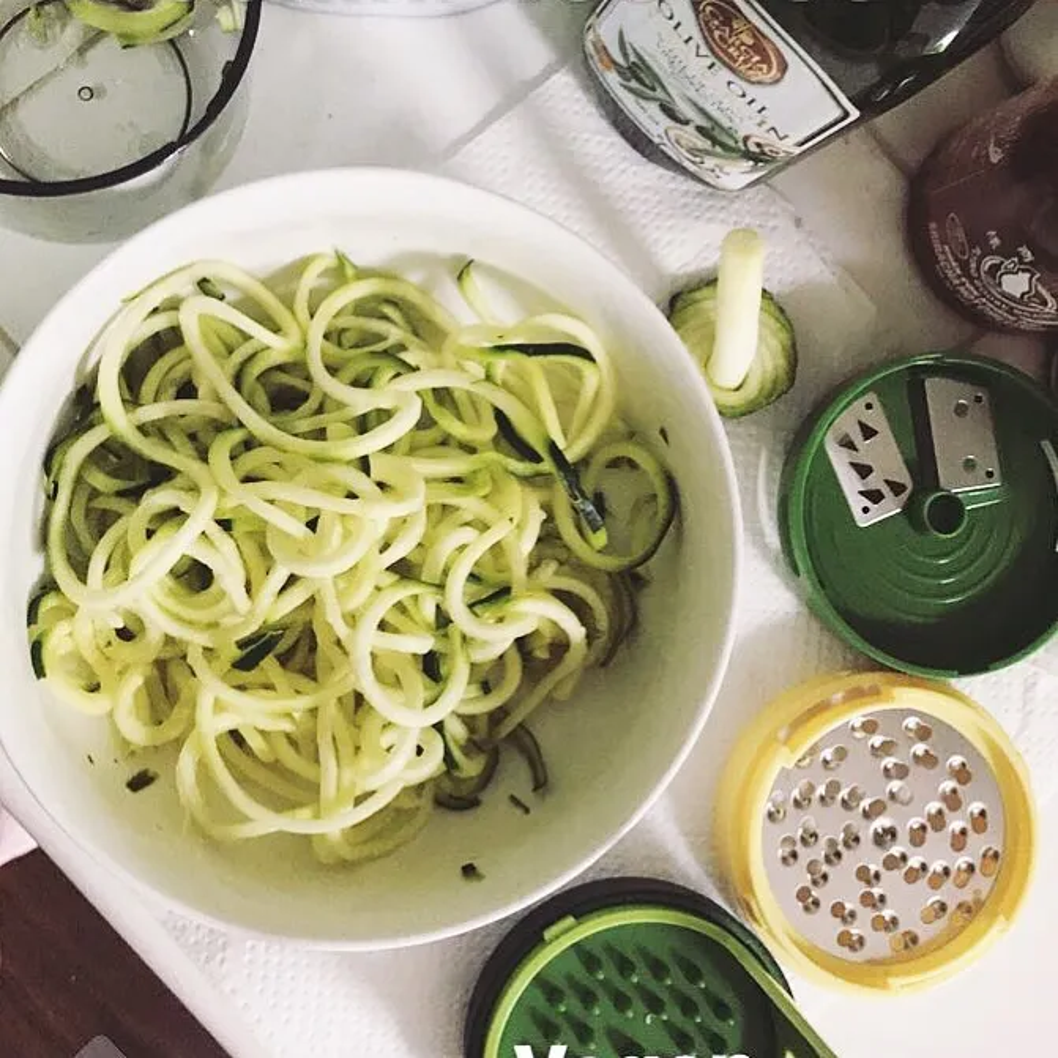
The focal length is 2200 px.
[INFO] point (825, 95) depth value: 54.7cm
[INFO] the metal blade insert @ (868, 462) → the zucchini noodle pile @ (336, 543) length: 15.3cm
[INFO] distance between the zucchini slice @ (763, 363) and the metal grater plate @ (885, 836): 13.6cm
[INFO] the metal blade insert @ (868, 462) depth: 61.1cm
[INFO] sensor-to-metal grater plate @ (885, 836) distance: 61.1cm
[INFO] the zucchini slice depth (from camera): 60.4cm
